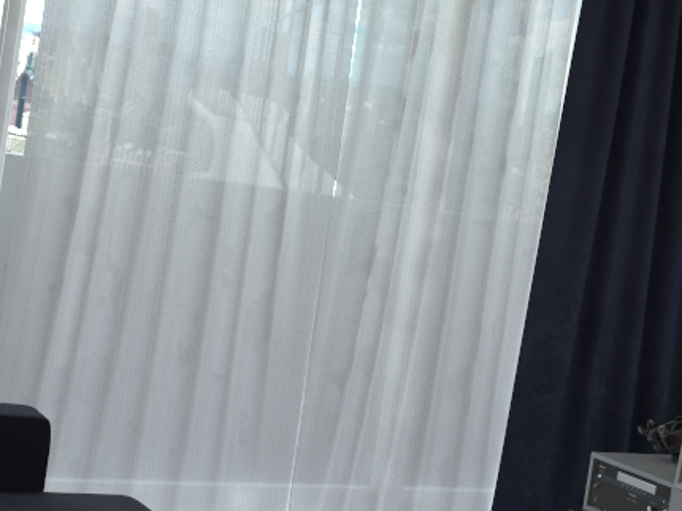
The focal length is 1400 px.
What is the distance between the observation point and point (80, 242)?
14.6 ft

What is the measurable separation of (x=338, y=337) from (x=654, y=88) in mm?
1631

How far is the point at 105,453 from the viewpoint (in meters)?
4.59

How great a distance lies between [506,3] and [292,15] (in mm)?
894

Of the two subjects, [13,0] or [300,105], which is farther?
[300,105]

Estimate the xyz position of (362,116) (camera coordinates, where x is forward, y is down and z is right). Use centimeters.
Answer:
(487, -48, 7)

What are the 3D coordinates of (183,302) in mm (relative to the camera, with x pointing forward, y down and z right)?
(4656, 155, -526)

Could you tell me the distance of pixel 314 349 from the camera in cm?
490

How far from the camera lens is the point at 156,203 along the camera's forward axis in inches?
180

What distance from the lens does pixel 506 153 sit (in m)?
5.14

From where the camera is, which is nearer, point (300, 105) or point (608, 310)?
point (300, 105)

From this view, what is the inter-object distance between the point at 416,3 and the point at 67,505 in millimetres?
2172

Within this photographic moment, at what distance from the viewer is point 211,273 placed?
463 centimetres

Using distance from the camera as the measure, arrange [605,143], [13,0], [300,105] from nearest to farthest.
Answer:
1. [13,0]
2. [300,105]
3. [605,143]

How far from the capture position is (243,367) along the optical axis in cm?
480

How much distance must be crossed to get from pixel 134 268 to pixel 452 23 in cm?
148

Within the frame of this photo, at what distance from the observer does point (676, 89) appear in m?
5.58

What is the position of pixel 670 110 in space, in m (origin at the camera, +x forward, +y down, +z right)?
(5.59, -0.58, 1.30)

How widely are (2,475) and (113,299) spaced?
2.85 ft

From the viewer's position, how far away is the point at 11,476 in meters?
3.79

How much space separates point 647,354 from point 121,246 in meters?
2.29

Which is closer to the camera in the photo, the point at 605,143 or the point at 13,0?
the point at 13,0

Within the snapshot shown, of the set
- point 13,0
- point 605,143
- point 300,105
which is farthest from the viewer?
point 605,143
